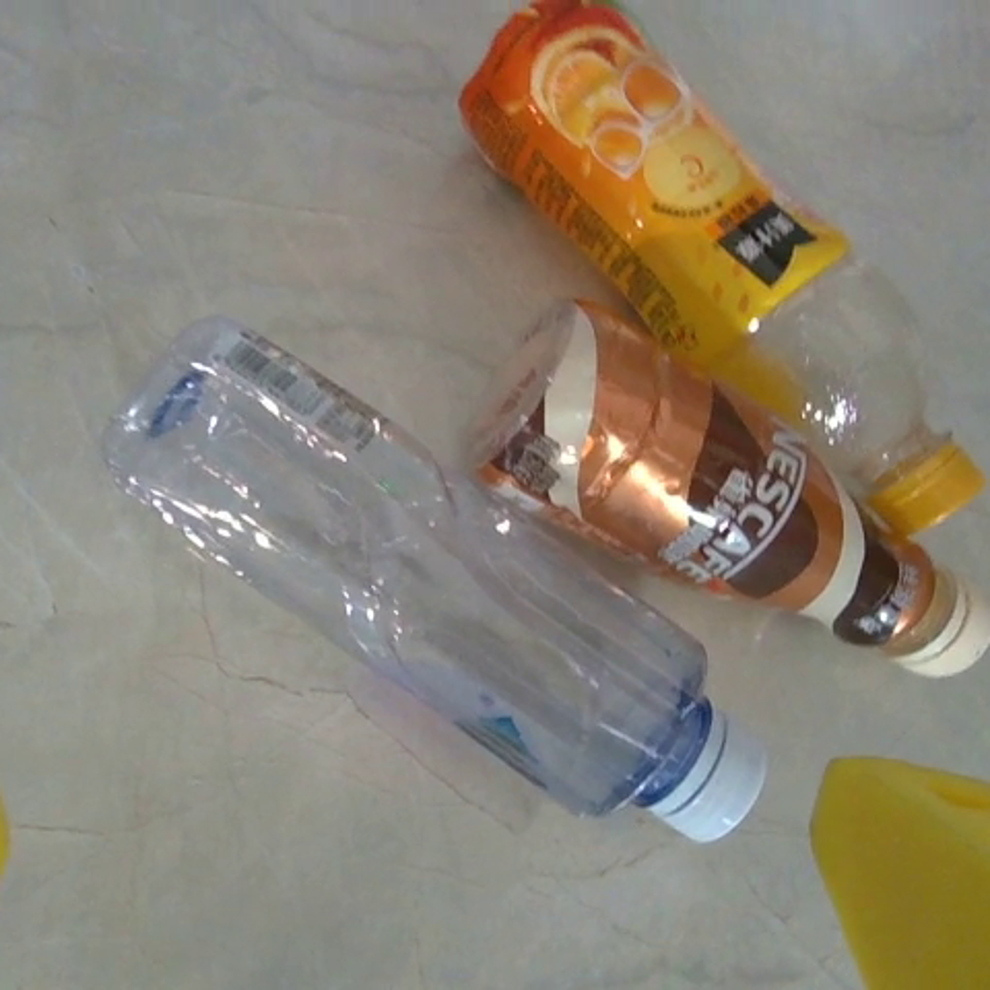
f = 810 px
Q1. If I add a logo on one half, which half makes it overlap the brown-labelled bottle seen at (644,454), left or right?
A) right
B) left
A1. A)

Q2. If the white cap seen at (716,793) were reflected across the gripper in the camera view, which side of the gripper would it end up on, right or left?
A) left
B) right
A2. A)

